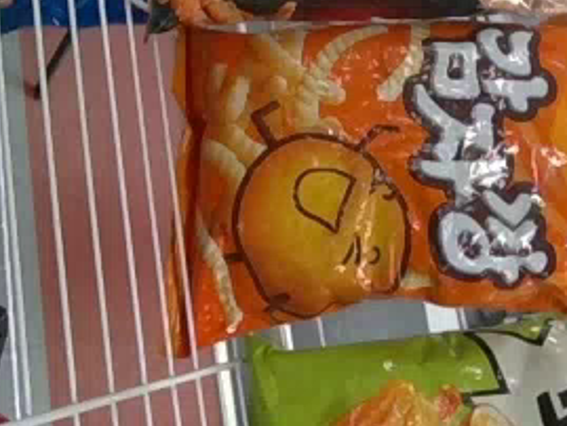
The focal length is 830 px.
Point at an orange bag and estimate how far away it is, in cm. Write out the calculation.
Position in the image: (443, 163)
Opposite edges: (406, 26), (416, 298)
Span in pixels = sqrt((416 - 406)^2 + (298 - 26)^2) = 272 px
Actual span ≈ 12.8 cm
Distance = focal length * actual span / span in pixels = 830 * 12.8 / 272 = 39.1 cm
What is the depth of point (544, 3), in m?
0.40
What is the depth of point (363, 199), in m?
0.36
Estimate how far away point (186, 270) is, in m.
0.37
